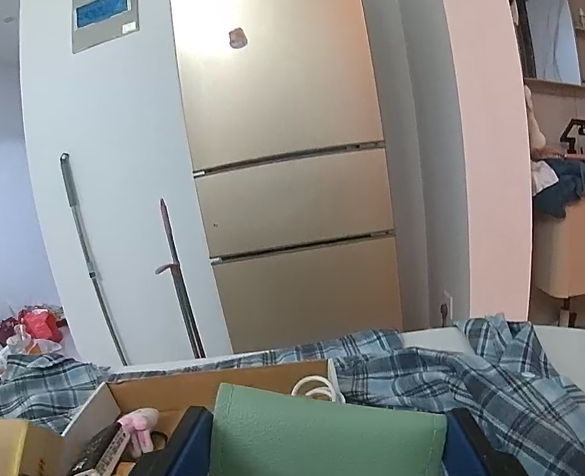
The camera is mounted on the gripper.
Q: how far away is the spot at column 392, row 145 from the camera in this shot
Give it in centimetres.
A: 155.9 cm
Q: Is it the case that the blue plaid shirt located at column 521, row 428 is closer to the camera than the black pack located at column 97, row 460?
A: Yes
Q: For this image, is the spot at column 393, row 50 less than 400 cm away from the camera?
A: Yes
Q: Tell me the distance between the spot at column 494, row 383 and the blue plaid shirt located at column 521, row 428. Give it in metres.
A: 0.053 m
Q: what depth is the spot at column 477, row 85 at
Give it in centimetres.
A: 107.5 cm
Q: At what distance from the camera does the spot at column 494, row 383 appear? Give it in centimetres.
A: 26.7 cm
